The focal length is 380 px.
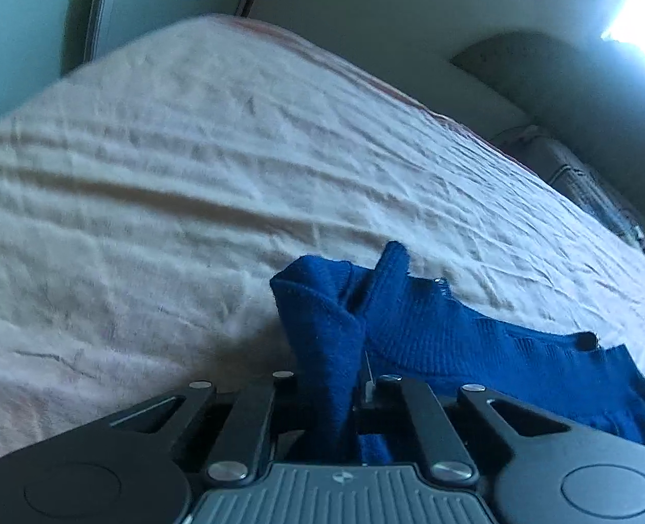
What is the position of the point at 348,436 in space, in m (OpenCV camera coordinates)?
(0.007, 0.048, 0.097)

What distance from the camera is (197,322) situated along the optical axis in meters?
0.159

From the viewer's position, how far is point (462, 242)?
0.983 ft

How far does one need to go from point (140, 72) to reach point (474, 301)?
1.066 feet

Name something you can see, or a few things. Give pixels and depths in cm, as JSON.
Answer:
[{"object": "beige bedsheet", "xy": [142, 184], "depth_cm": 19.2}, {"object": "dark blue knitted garment", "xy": [448, 332], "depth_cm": 19.5}]

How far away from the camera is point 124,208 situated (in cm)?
17.7

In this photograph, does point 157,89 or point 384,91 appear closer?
point 157,89

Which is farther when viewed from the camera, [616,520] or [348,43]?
[348,43]

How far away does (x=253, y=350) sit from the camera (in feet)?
0.534

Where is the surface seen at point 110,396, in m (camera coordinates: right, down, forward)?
(-0.080, 0.050, 0.121)

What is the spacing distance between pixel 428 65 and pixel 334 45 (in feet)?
1.095

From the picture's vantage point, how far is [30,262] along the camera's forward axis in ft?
0.442

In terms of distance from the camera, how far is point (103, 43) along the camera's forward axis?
557mm

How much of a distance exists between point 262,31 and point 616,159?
1.472 metres

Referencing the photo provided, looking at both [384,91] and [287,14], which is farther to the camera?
[287,14]

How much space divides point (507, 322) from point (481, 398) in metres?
0.197

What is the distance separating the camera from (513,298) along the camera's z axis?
0.282 m

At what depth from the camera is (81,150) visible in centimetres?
18.7
